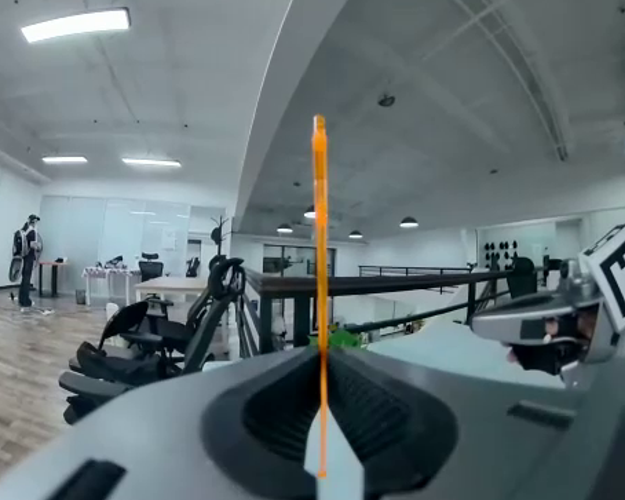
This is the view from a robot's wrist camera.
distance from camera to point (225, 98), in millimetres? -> 2829 mm.
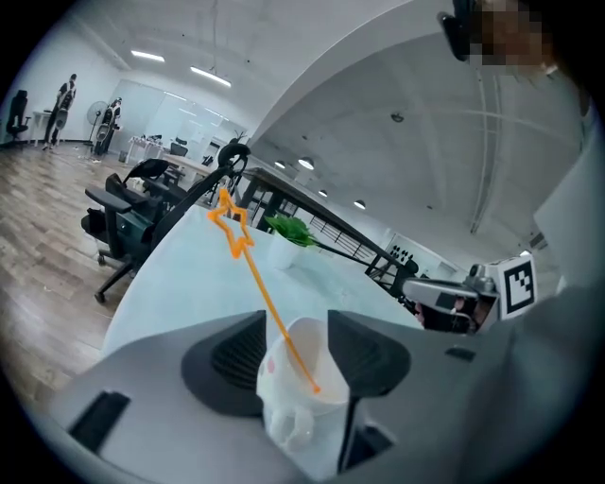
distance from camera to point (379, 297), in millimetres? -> 700 mm.
